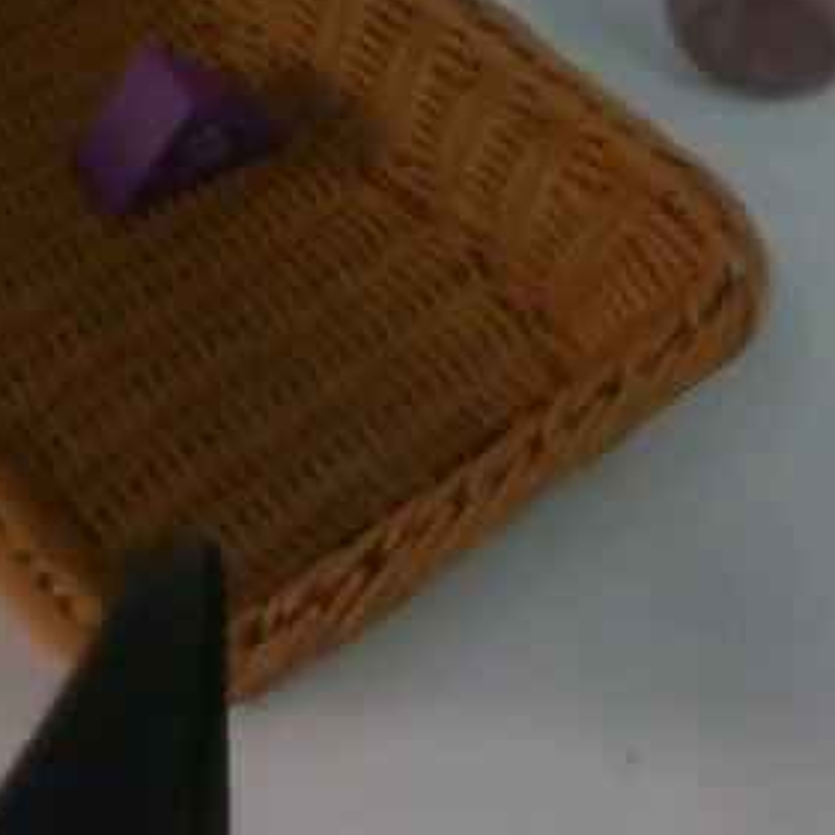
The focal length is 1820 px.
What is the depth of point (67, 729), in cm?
11.8
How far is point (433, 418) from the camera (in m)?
0.477
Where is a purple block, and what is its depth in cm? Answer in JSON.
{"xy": [177, 120], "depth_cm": 51.6}
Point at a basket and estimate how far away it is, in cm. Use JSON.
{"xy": [323, 365], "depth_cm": 49.2}
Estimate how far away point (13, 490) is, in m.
0.412
